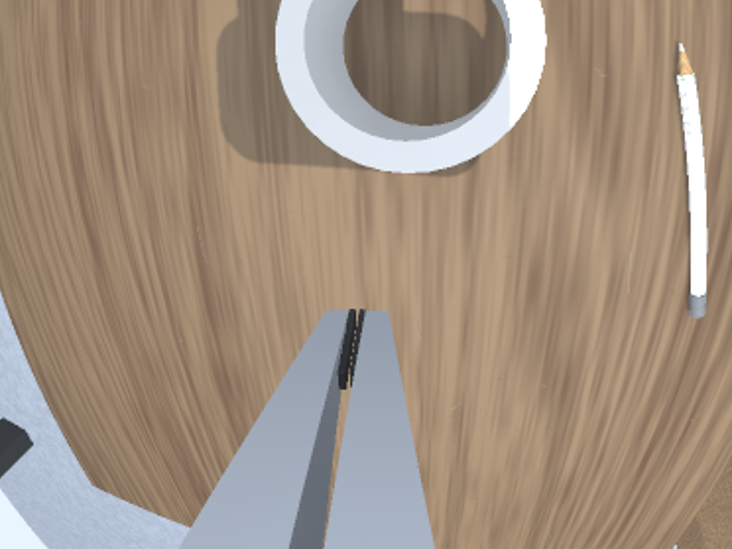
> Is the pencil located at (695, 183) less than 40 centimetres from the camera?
yes
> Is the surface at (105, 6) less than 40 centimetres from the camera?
yes
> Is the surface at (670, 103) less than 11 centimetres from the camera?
no
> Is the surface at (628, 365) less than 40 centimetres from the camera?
yes
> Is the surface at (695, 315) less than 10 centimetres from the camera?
no
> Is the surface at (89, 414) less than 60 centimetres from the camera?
yes
